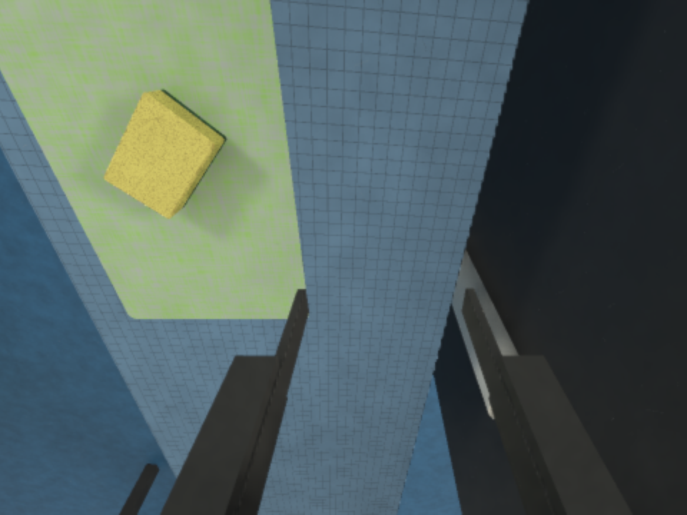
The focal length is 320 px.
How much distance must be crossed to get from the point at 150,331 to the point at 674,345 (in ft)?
2.087

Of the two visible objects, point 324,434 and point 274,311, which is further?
point 324,434

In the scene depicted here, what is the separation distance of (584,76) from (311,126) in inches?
16.46

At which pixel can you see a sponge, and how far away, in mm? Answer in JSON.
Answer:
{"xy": [163, 153], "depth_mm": 319}

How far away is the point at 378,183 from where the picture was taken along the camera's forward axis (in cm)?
35.1

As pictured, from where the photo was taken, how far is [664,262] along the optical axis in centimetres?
29.8

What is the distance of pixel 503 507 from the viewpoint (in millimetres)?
612

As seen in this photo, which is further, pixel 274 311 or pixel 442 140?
pixel 274 311

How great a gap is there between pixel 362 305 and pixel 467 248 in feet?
1.874

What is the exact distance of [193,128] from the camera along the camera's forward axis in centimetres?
30.6

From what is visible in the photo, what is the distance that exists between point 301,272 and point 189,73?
23.5 cm

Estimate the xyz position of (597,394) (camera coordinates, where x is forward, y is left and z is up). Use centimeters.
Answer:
(38.0, -32.5, -17.5)

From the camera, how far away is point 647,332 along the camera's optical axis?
314 millimetres

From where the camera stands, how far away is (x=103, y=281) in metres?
0.449

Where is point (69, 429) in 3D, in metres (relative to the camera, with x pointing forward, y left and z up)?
(1.841, 1.424, -0.905)

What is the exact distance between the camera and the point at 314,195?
364 mm

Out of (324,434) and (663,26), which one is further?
(324,434)

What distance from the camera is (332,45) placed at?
287mm
